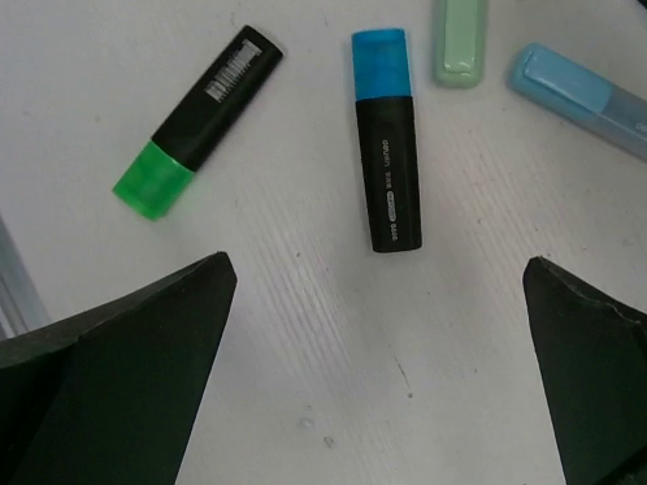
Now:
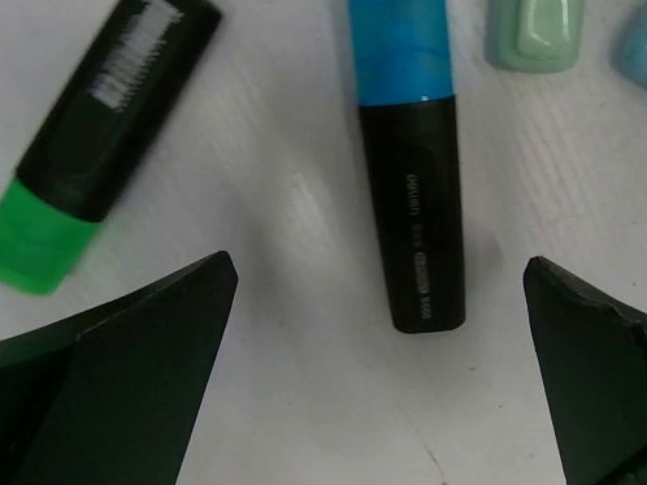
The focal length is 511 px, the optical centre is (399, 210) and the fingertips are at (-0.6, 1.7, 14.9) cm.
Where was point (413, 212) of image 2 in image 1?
[386, 164]
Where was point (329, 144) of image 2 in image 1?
[337, 132]
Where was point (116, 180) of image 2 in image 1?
[210, 144]
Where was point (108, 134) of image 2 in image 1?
[212, 114]
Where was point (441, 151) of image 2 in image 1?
[401, 125]
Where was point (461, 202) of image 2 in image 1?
[419, 169]
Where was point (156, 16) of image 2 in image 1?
[247, 51]
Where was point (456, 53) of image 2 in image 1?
[414, 78]
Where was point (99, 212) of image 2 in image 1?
[196, 164]
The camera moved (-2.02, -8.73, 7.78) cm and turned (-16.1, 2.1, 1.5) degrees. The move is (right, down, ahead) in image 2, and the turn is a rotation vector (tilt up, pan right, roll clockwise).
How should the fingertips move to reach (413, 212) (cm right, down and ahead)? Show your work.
Match in image 1: (386, 164)
Lens distortion: small
Without the rotation = (386, 164) rotated by (16.1, -2.1, -1.5) degrees = (362, 12)
Shift in y = 12 - 212 = -200 px
Pixels from centre = 12 - 210 = -198 px
Depth = (focal length * move down - pixels from centre * move ahead) / shift = (511 * (-8.73) - (-198) * 7.78) / (-200) = (-4461.03 - (-1540.44)) / (-200) = -2920.59 / (-200) = 14.6 cm
Right of the camera = (x - centre x) * depth / focal length = (413 - 399) * 14.6 / 511 = 0.4 cm
Down from the camera = (y - centre y) * depth / focal length = (212 - 210) * 14.6 / 511 = 0.1 cm
Offset = (right, down, depth) - fingertips = (0.4, 0.1, 14.6) - (-0.6, 1.7, 14.9) = (1.0, -1.6, -0.3) cm
Between the fingers? maybe
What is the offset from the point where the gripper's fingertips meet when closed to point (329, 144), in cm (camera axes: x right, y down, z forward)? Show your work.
Match in image 1: (337, 132)
Lens distortion: small
Without the rotation = (337, 132) rotated by (16.1, -2.1, -1.5) degrees = (307, -25)
Shift in y = -25 - 144 = -169 px
Pixels from centre = -25 - 210 = -235 px
Depth = (focal length * move down - pixels from centre * move ahead) / shift = (511 * (-8.73) - (-235) * 7.78) / (-169) = (-4461.03 - (-1828.3)) / (-169) = -2632.73 / (-169) = 15.6 cm
Right of the camera = (x - centre x) * depth / focal length = (329 - 399) * 15.6 / 511 = -2.1 cm
Down from the camera = (y - centre y) * depth / focal length = (144 - 210) * 15.6 / 511 = -2.0 cm
Offset = (right, down, depth) - fingertips = (-2.1, -2.0, 15.6) - (-0.6, 1.7, 14.9) = (-1.5, -3.7, 0.7) cm
Between the fingers? no
